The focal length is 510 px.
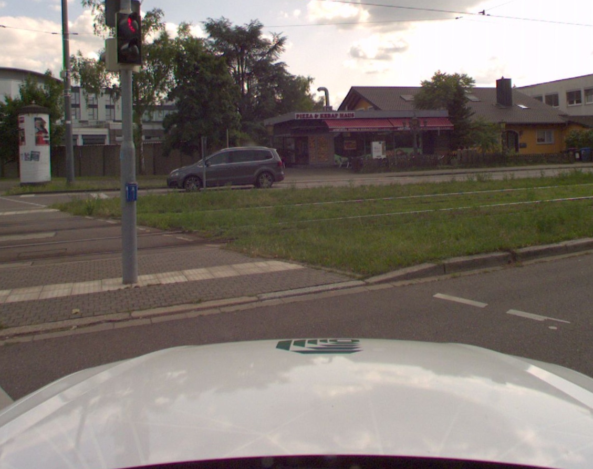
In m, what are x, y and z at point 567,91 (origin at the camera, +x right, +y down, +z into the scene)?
(30.54, -15.78, 54.62)

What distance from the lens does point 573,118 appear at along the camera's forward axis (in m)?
43.9

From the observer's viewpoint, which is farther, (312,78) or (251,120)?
(312,78)

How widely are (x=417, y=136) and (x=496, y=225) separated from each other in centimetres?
3203

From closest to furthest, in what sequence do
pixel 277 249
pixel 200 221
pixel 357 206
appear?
pixel 277 249 < pixel 200 221 < pixel 357 206

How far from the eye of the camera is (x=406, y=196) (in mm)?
14803

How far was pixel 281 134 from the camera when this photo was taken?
4063 cm

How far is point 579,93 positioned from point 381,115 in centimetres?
3151

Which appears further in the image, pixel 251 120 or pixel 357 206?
pixel 251 120

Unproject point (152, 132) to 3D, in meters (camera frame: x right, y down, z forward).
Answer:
(-17.15, -12.08, 60.18)

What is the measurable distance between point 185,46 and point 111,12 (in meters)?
28.8

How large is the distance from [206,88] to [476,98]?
2920 centimetres

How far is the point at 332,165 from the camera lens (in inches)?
1435

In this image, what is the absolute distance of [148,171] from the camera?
121 ft

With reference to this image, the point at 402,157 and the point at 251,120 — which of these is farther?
the point at 251,120

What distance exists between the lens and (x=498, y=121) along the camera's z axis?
137 ft

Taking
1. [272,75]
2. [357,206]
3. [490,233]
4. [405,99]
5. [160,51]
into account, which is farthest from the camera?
[272,75]

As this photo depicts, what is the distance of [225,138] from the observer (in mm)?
31458

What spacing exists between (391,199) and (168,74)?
24.2 m

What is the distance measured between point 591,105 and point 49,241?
5731 cm

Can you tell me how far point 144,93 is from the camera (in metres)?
31.0

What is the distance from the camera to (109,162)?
3771 cm

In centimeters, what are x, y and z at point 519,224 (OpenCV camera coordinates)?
(378, -18, 859)
